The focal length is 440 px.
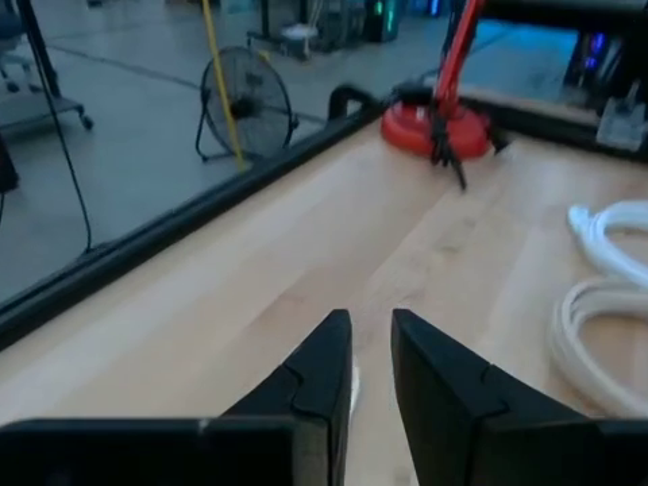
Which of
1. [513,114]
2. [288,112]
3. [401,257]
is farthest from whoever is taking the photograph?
[288,112]

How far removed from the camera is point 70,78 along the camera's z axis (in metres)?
3.454

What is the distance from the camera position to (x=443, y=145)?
0.510 meters

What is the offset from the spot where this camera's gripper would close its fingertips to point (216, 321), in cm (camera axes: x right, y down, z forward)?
(-8.7, 3.5, 19.9)

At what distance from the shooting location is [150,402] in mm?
254

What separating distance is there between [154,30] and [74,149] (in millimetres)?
3006

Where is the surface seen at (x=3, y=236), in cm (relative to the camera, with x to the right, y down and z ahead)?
(-131.4, -2.5, 178.4)

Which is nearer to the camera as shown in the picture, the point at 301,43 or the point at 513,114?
the point at 513,114

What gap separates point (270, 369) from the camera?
0.277m

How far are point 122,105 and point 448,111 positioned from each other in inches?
119.22

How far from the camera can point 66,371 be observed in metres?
0.269

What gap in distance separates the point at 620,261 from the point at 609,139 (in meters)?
0.283

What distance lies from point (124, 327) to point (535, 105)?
663 mm

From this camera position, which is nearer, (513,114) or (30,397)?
(30,397)

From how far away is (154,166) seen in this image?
7.668ft

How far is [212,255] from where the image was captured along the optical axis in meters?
0.368

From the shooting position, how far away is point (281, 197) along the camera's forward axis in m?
0.449

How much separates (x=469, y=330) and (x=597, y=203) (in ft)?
0.880

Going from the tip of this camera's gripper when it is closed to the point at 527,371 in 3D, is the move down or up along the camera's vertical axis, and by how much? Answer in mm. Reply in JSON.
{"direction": "down", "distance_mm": 64}

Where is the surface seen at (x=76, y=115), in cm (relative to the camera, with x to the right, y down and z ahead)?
(-161.9, -83.3, 285.6)

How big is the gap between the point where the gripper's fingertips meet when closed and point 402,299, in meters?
0.232

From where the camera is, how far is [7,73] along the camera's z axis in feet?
9.998

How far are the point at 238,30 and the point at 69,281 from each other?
521.4cm

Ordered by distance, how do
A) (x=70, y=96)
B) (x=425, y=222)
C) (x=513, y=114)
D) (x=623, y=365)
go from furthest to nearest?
(x=70, y=96)
(x=513, y=114)
(x=425, y=222)
(x=623, y=365)

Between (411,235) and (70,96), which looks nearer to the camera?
(411,235)

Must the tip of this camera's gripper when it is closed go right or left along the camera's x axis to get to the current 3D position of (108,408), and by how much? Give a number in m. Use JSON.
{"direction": "left", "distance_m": 0.135}

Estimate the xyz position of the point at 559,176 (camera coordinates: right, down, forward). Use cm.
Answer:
(27.9, -7.9, 51.4)
